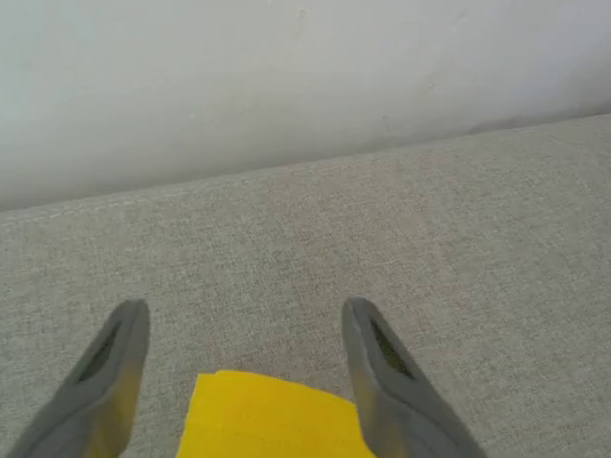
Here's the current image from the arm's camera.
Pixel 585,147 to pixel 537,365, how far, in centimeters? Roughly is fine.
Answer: 15 centimeters
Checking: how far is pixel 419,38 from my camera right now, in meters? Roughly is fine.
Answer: 0.34 meters
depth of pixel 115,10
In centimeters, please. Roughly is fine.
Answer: 26 centimeters
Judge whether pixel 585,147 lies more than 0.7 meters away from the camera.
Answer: No
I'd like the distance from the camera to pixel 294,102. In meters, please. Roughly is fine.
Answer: 0.35 meters
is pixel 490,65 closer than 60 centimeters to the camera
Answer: Yes
